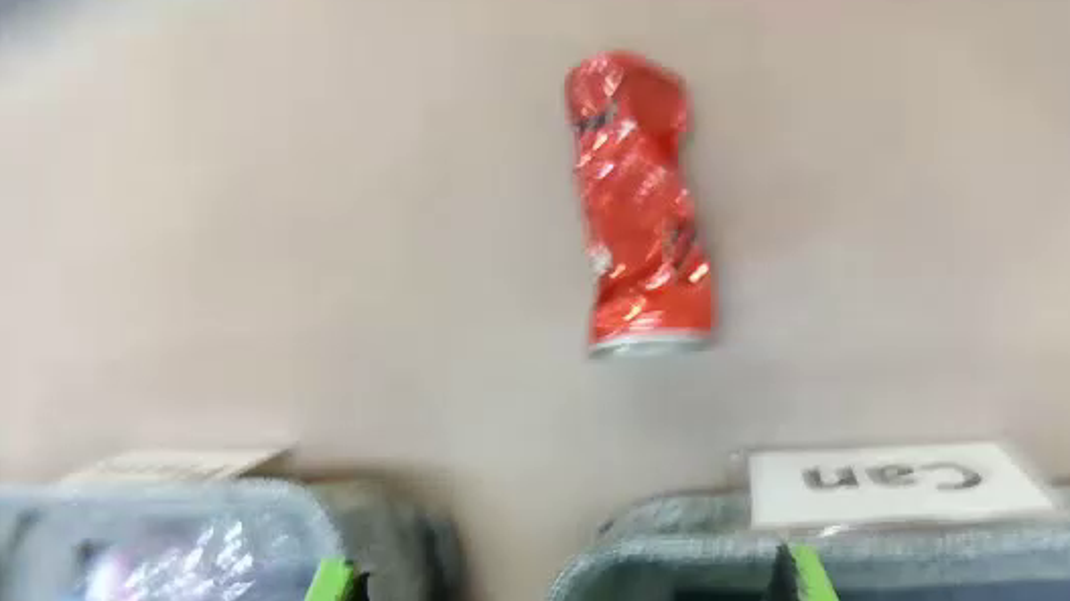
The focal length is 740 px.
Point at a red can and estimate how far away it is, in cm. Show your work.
Pixel: (640, 208)
Opposite edges: (581, 204), (691, 193)
Apparent span = sqrt((691 - 581)^2 + (204 - 193)^2) = 111 px
True span: about 4.5 cm
Distance = focal length * true span / apparent span = 740 * 4.5 / 111 = 30.0 cm
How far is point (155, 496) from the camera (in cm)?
26.6
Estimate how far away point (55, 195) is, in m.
0.419
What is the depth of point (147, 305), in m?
0.385
